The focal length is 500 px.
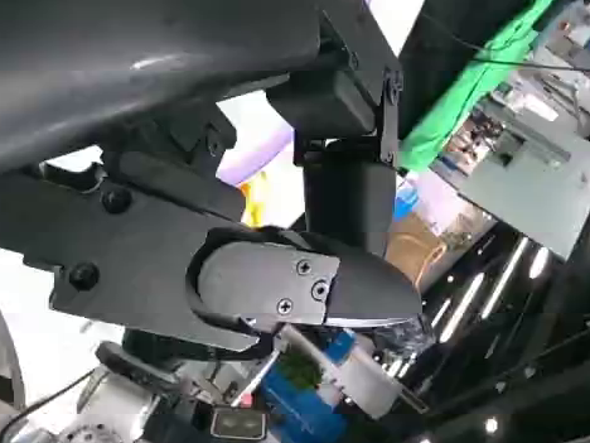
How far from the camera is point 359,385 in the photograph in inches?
178.92

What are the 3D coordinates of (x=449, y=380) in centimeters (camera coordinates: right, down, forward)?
(133.7, 137.9, 428.6)

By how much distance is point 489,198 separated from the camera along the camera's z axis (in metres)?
1.385

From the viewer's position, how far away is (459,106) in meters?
0.916

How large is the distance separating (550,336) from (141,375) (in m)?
3.786

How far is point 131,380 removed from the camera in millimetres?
365

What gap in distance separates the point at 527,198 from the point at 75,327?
1.287 m

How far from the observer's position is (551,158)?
4.533 feet

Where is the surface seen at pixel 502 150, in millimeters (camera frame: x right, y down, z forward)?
(612, -209, 1420)

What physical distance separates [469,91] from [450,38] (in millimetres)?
108

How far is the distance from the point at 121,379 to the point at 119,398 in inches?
0.50

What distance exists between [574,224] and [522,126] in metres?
0.311

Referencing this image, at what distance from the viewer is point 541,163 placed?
4.570 feet

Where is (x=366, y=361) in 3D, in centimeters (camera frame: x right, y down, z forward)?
(65.3, 127.7, 457.0)

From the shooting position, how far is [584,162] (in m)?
1.380

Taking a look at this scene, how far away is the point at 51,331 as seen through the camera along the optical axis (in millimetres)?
370

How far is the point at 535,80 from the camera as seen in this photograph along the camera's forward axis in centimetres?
459.5
